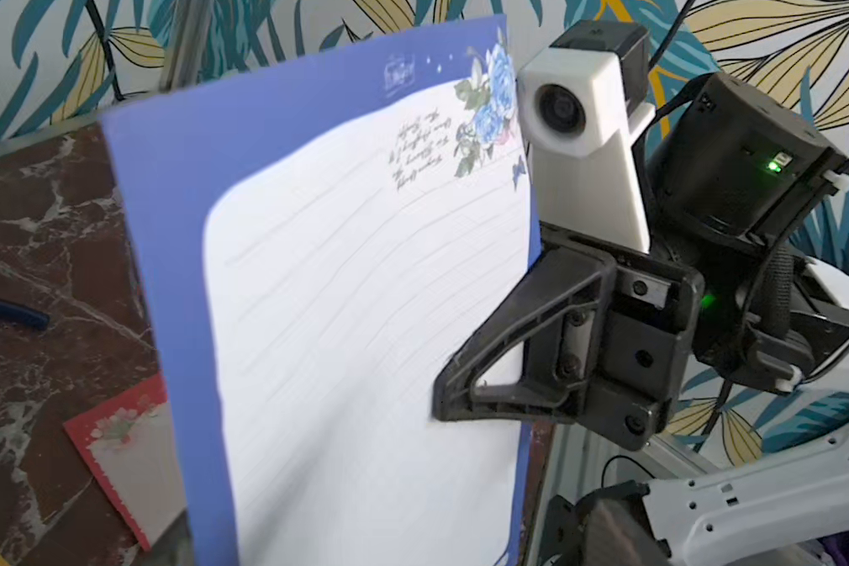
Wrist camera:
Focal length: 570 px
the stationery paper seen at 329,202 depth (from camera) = 12.3 cm
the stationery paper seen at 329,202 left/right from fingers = left by 1.5 cm
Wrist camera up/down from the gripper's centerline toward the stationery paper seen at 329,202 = up
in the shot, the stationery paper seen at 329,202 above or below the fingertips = above
